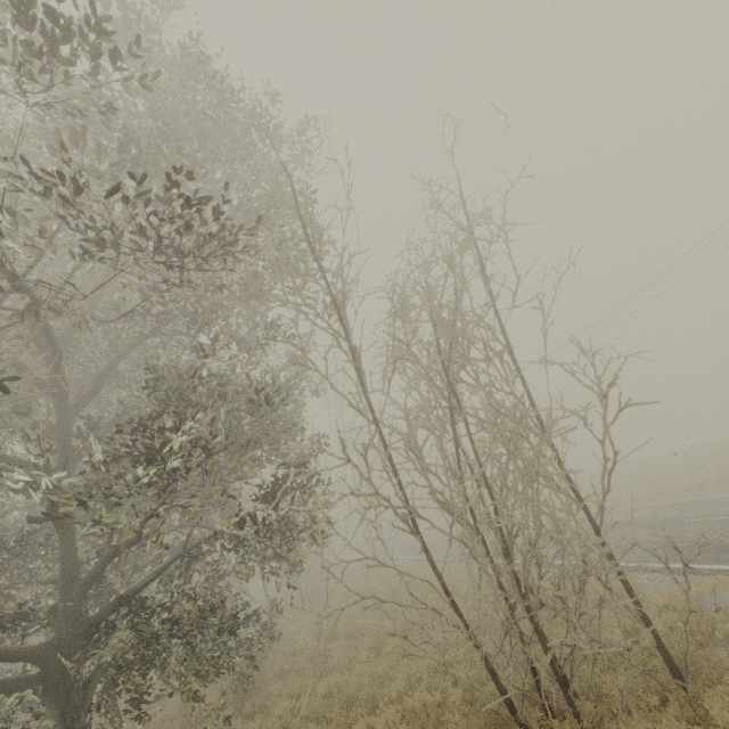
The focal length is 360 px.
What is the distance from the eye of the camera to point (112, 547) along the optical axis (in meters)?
6.16

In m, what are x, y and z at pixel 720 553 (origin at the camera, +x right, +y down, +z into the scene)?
(9.00, 4.77, 9.22)

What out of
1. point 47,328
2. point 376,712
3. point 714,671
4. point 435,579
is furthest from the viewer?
point 435,579

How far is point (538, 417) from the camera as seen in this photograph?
6992 mm

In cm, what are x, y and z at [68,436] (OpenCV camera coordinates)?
(-671, 164, 827)

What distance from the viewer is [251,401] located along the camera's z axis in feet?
22.9

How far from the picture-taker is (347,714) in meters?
7.40

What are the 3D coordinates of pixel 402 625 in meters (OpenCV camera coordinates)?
(1.19, 8.19, 11.41)

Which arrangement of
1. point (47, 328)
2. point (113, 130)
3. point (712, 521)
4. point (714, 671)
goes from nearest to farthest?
point (714, 671) → point (47, 328) → point (113, 130) → point (712, 521)

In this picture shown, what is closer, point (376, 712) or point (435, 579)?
point (376, 712)

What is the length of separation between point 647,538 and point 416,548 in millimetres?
19979

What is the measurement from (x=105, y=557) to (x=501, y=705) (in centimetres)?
800

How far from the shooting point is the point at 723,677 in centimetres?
562

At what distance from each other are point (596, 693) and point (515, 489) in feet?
10.0

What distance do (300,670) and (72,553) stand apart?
27.7ft

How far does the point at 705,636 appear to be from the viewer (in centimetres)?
638

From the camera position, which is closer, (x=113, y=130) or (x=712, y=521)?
(x=113, y=130)

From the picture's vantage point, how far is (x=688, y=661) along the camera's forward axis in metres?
5.40

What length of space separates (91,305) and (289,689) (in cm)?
1131

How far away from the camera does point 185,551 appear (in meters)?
8.23

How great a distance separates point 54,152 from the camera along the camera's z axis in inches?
232

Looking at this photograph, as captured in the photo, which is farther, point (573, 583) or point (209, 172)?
point (209, 172)
